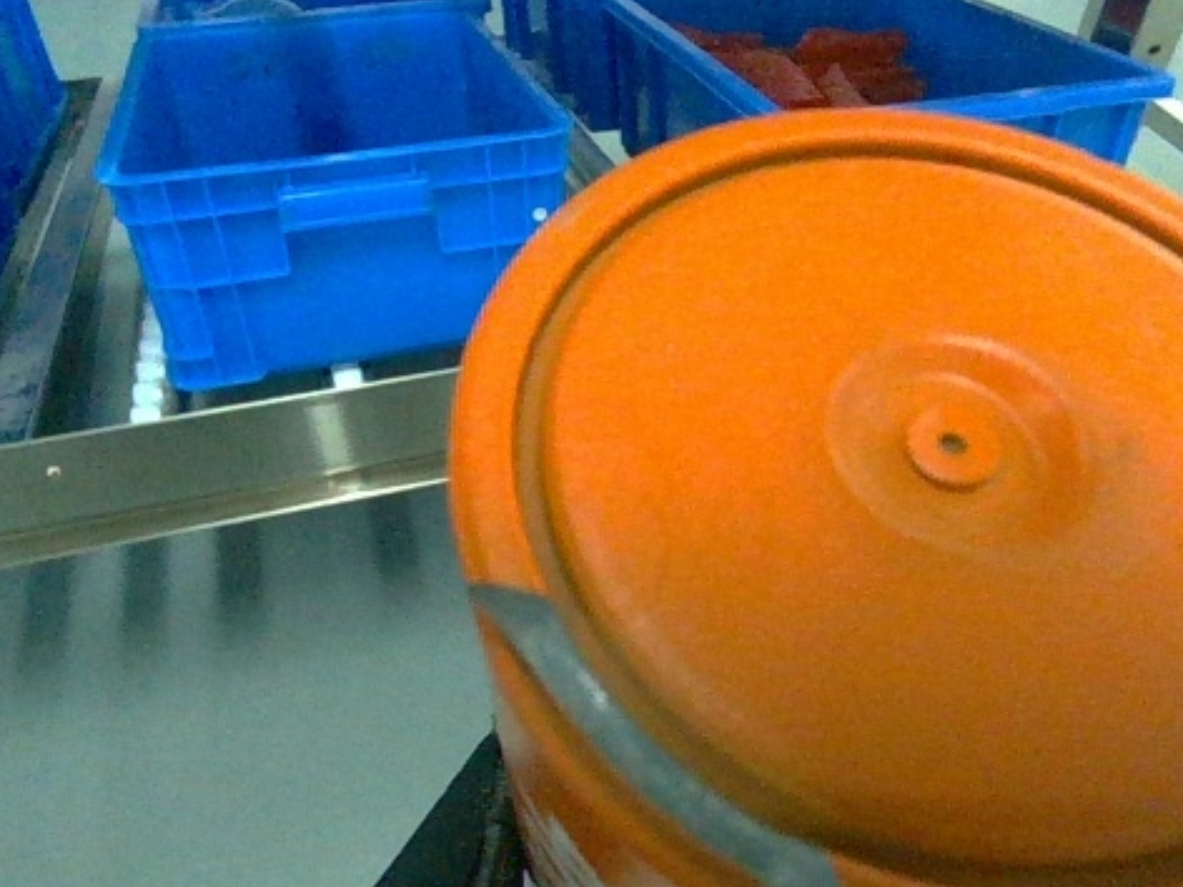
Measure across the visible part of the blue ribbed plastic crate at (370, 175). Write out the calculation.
Actual size ≈ 30.2 cm
Endpoints: (120, 220), (567, 141)
Size in the image = √((567 − 120)² + (220 − 141)²) = 454 px
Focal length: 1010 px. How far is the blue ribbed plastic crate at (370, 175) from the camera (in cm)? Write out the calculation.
Depth = focal length × actual size / size in the image = 1010 × 30.2 / 454 = 67.2 cm
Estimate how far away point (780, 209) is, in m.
0.07
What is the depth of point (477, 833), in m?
0.08
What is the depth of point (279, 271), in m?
0.70
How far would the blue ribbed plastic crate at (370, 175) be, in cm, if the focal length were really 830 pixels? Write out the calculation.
Depth = focal length × actual size / size in the image = 830 × 30.2 / 454 = 55.2 cm
